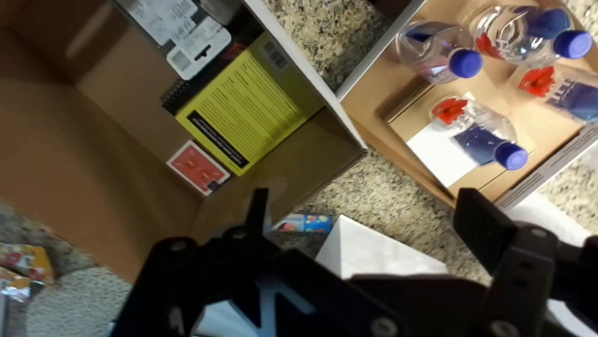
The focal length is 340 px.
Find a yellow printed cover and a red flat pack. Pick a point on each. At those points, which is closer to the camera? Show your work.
Yellow printed cover: pixel (252, 103), depth ≈ 52.5 cm
Red flat pack: pixel (198, 166), depth ≈ 58.4 cm
Compare the depths: 52.5 < 58.4
Closer to the camera: yellow printed cover
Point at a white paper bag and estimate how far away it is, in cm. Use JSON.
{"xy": [383, 250], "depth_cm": 62.3}
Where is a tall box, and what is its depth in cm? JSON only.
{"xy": [93, 178], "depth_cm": 45.3}
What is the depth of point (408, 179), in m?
0.647
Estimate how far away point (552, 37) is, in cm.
41.2
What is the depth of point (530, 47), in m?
0.443
